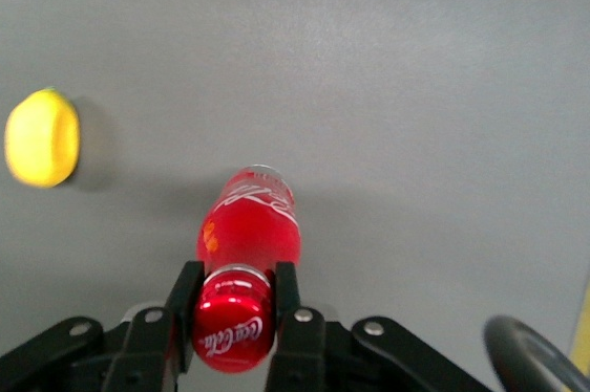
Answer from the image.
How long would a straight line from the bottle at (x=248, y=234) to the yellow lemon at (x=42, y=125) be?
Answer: About 24.8 cm, straight-line.
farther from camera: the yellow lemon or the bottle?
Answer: The yellow lemon.
